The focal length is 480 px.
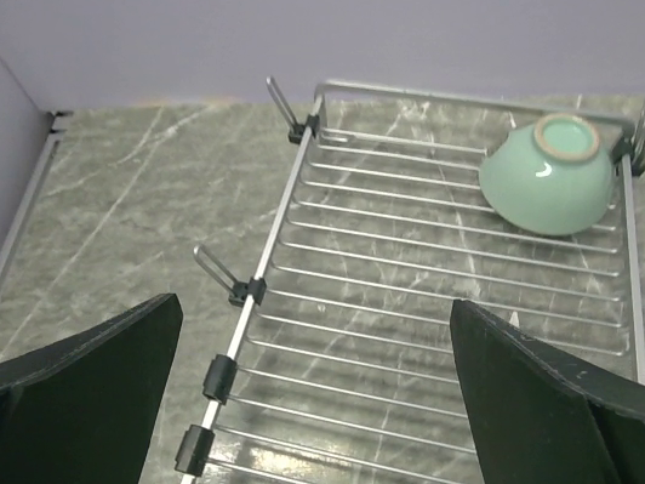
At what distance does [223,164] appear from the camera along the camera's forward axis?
54.4cm

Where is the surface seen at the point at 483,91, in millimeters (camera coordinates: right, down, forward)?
(193, -181, 568)

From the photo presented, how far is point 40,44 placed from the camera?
54.6 centimetres

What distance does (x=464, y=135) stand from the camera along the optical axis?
54.0 cm

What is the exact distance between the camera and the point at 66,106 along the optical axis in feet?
2.043

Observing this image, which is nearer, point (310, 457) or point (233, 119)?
point (310, 457)

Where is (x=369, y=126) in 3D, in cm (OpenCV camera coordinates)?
(5.5, -13.5, 55.7)

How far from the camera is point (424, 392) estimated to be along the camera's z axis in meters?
0.398

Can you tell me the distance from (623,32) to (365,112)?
28.6 cm

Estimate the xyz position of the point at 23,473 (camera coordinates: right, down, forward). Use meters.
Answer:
(-0.049, 0.038, 0.078)

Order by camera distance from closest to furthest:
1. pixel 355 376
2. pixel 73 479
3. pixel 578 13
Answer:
pixel 73 479
pixel 355 376
pixel 578 13

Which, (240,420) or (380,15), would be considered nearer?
(240,420)

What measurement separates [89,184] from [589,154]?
1.671ft

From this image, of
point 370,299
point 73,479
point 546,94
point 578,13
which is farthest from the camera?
point 546,94

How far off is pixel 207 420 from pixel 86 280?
0.757 feet

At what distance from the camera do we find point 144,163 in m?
0.554

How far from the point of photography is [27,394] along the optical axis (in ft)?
0.258

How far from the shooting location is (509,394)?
0.096m

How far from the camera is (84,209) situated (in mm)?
526

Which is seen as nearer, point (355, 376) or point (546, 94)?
point (355, 376)

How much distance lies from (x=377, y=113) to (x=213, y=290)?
0.283m

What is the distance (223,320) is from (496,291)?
25.7 cm

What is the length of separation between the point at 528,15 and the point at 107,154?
49.0 cm
